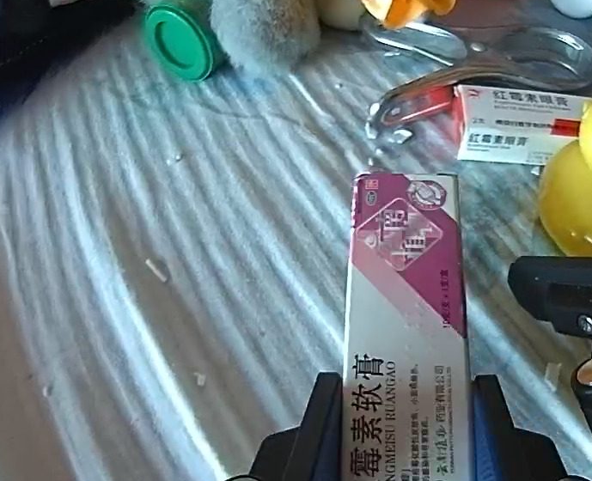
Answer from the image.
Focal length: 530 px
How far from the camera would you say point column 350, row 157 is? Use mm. Approximately 200mm.
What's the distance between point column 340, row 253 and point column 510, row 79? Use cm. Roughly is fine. Looks like 10cm.
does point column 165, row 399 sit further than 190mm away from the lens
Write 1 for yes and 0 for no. 0
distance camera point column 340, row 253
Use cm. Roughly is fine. It's about 18cm away.
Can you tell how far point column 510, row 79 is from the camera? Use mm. That's 195mm.
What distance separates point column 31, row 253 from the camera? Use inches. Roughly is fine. Roughly 7in from the viewpoint.
